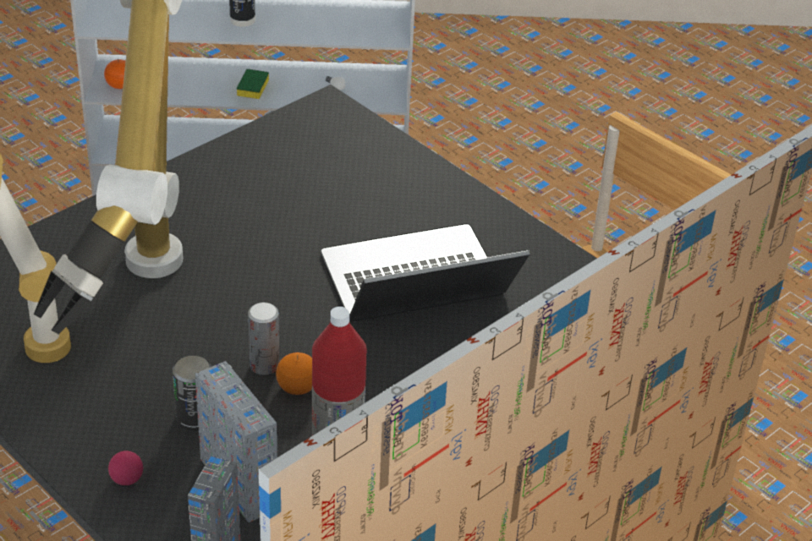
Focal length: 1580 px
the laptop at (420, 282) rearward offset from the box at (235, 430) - 1.2 ft
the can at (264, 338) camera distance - 9.1 ft
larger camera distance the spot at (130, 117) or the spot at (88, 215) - the spot at (88, 215)
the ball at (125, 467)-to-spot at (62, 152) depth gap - 7.5 ft
